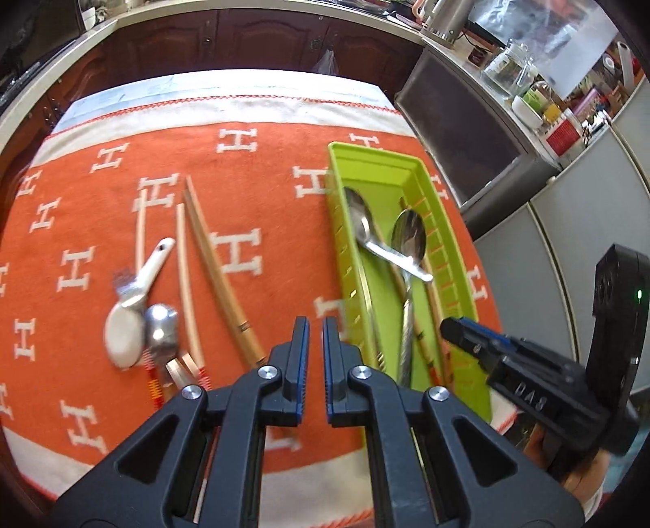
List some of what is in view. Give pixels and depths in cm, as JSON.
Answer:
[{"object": "small metal spoon", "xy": [162, 329], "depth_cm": 15.4}, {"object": "grey cabinet", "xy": [466, 134], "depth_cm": 59.9}, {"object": "white ceramic spoon", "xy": [130, 312], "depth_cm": 14.5}, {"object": "orange cloth", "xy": [252, 162], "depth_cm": 25.5}, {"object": "green utensil tray", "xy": [406, 162], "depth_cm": 26.4}]

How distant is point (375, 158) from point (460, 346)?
0.205m

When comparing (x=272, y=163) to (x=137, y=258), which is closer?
(x=137, y=258)

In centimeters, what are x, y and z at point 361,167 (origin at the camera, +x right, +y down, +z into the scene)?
(4.8, -9.7, 26.3)

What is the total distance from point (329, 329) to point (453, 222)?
0.277m

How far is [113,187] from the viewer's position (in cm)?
19.9

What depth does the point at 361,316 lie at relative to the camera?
0.172 meters

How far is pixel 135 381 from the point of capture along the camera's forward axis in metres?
0.139

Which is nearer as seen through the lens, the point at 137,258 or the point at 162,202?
the point at 137,258

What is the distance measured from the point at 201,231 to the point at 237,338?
0.322ft

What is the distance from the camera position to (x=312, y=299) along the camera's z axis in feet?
0.685

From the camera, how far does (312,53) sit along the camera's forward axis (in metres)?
0.667

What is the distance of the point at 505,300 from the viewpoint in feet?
1.759

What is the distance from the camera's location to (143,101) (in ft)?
0.871

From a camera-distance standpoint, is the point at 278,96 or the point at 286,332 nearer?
the point at 286,332

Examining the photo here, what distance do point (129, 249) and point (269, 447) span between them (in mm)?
207

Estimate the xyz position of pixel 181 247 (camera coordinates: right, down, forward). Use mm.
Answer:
(-119, -6, 195)

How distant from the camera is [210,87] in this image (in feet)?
1.000
